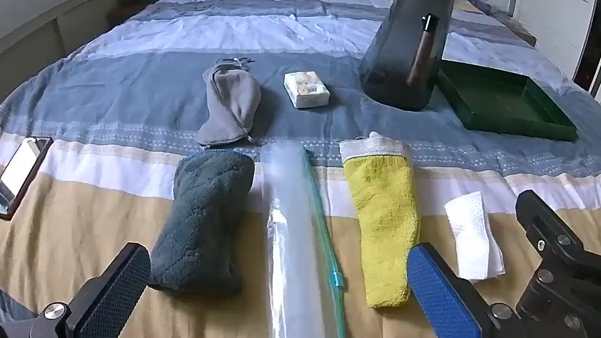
Edge to edge, how wide is the small white box at column 306, row 89? No need to be exact. Reply in plain English.
The small white box at column 306, row 89: about 6 centimetres.

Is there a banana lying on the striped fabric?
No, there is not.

Estimate depth: the white paper tissue at column 474, row 236. No need to be exact. Reply in plain English.
Maybe 25 centimetres.

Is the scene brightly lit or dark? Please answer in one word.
Bright

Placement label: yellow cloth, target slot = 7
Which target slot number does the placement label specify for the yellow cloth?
The placement label specifies target slot 7.

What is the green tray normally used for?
It is normally used for holding or carrying items.

